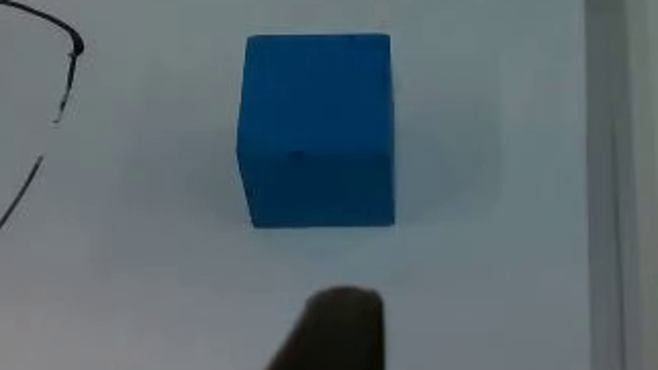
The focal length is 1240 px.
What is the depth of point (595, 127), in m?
0.453
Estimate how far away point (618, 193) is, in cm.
43.6
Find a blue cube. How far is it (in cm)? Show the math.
Location: (313, 146)
Edge pixels: (313, 34), (316, 226)
Apparent span = √((316 - 313)² + (226 - 34)²) = 192 px
Real span ≈ 6.6 cm
Depth = focal length · real span / apparent span = 1240 · 6.6 / 192 = 42.6 cm
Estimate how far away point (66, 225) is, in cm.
43.9
